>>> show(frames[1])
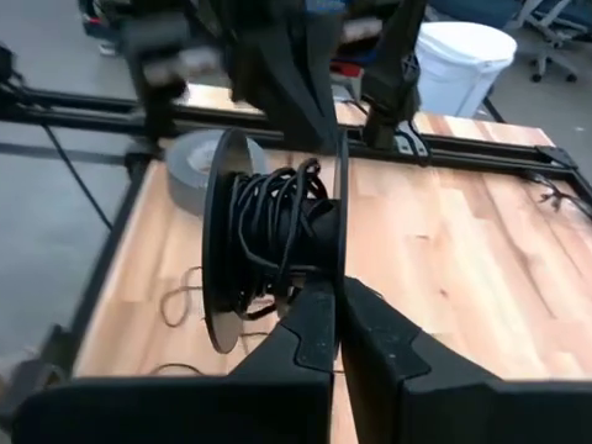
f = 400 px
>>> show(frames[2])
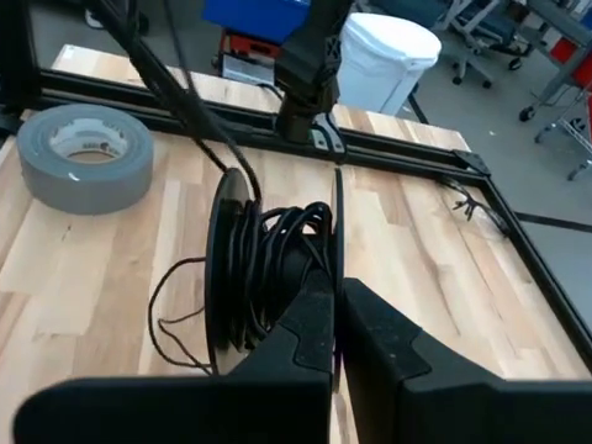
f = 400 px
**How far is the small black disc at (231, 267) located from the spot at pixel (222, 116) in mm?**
around 516 millimeters

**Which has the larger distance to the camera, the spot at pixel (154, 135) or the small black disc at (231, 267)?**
the spot at pixel (154, 135)

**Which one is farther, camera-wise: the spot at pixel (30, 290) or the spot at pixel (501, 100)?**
the spot at pixel (501, 100)

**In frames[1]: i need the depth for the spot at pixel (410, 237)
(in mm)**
around 560 millimeters

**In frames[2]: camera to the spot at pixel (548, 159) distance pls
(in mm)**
around 2817 millimeters

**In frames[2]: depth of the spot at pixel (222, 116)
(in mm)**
around 600 millimeters

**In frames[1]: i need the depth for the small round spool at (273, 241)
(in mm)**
around 119 millimeters

